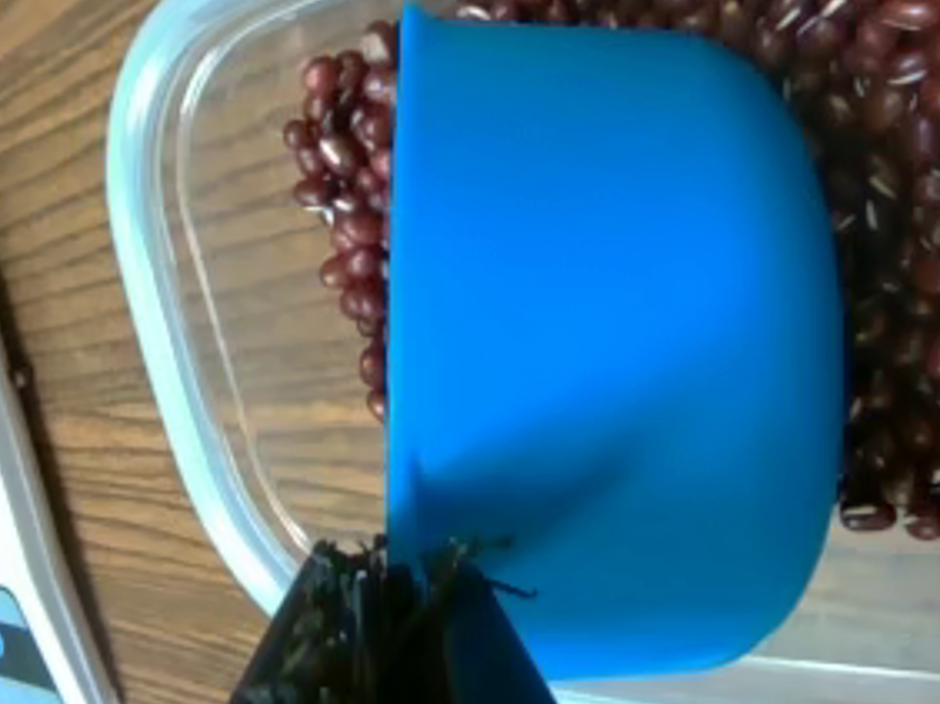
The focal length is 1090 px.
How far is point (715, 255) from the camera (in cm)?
11.3
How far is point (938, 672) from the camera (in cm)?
19.1
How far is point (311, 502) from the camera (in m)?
0.273
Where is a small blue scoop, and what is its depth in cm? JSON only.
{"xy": [618, 315], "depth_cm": 10.9}
